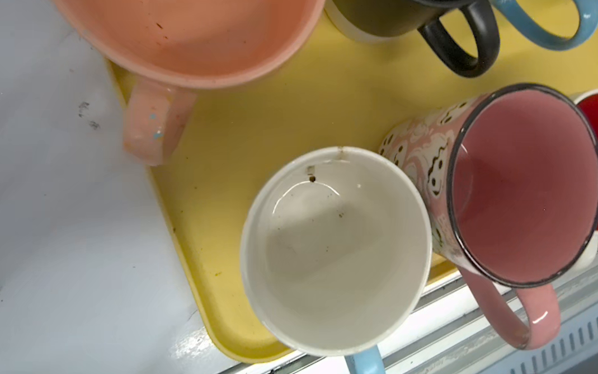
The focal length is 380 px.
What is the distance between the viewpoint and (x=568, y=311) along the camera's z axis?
0.964 feet

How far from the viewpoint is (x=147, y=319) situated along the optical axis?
257mm

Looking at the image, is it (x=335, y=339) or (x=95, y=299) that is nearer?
(x=335, y=339)

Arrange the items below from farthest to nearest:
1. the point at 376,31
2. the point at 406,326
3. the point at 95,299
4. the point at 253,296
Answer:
the point at 406,326
the point at 95,299
the point at 376,31
the point at 253,296

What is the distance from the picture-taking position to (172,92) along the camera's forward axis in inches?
7.26

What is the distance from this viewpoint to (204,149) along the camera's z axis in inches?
10.01

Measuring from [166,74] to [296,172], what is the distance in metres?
0.066

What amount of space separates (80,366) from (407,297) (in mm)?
199

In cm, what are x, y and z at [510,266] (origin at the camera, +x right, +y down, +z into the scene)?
(10.5, 3.7, 16.9)

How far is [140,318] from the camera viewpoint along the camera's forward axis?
0.842 feet

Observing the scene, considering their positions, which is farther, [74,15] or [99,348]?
[99,348]

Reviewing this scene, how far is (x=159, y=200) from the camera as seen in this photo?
0.245m

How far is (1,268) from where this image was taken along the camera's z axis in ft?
0.816

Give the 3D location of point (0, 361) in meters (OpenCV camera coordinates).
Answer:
(-0.158, 0.090, 0.251)

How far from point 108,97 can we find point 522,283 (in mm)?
244

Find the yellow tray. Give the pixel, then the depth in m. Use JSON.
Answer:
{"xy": [318, 103], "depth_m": 0.260}

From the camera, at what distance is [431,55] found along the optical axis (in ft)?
0.875

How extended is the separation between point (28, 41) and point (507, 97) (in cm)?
25.5
